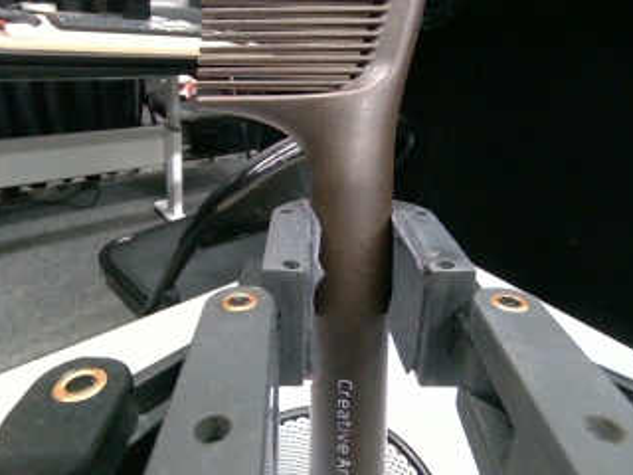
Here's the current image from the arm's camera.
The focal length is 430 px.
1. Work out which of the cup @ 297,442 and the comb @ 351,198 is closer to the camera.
The comb
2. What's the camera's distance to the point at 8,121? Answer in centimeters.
155.2 centimeters
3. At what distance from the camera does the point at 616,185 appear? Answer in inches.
35.8 inches
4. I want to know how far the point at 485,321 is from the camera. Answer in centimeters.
6.8 centimeters
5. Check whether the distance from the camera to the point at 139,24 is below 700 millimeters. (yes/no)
No
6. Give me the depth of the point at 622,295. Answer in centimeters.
93.7 centimeters
